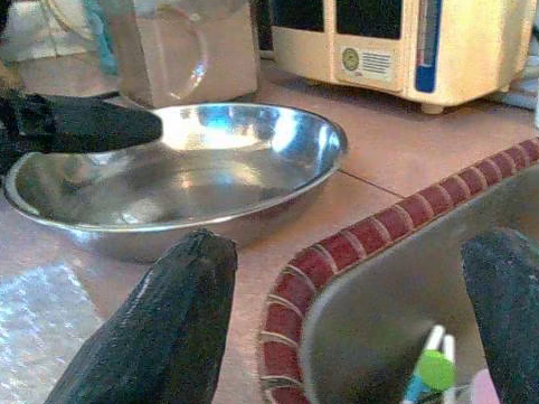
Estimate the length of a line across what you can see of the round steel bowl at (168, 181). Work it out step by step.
Actual size ≈ 15.4 cm
Edge pixels: (17, 208), (344, 152)
Size in pixels = √((344 − 17)² + (208 − 152)²) = 332 px
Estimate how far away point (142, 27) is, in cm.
36.3
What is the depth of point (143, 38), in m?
0.367
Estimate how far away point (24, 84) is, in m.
0.562
